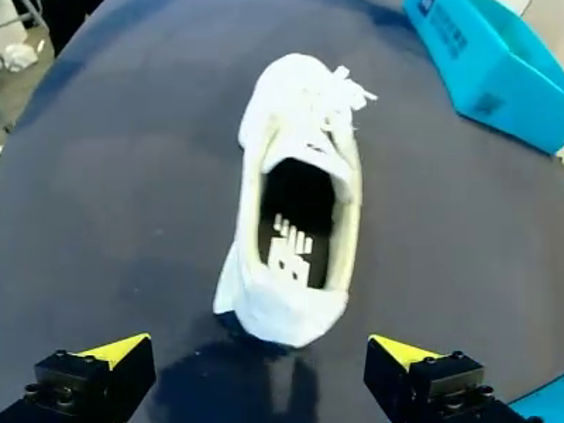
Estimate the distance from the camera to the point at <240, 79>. Approx. 340 mm
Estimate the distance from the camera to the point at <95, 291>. Approx. 217 mm
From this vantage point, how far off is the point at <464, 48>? Approx. 346 mm
